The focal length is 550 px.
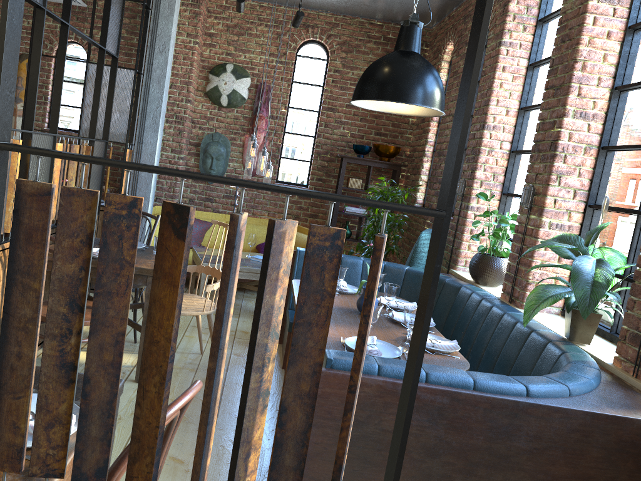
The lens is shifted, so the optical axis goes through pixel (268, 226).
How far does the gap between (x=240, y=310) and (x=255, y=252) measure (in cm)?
132

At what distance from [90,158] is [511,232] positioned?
12.4 ft

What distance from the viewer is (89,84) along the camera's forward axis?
496 centimetres

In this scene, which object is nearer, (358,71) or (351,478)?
(351,478)

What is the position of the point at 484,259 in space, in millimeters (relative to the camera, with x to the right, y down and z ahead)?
(1558, 239, 3964)

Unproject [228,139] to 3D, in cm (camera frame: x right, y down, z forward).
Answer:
(-48, -105, 674)

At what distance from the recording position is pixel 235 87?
654cm

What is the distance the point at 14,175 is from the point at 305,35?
455cm

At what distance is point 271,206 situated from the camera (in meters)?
6.84

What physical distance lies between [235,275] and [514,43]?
4240mm

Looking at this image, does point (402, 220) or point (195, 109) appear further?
point (195, 109)

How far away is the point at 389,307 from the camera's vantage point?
11.5ft

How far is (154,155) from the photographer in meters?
5.27

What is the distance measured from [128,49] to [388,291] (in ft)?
15.9

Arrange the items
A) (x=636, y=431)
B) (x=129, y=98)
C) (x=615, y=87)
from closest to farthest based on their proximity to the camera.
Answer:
(x=636, y=431), (x=615, y=87), (x=129, y=98)

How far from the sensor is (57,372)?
921 millimetres

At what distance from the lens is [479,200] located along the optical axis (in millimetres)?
4478

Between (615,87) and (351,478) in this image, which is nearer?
(351,478)

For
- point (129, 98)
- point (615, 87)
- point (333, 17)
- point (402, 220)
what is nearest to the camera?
point (615, 87)

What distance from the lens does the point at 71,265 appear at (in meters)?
0.90

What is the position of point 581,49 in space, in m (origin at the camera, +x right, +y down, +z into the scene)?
(1.79, -1.01, 3.16)

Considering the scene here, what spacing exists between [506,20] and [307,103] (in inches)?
112

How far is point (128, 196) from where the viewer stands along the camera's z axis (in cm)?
89
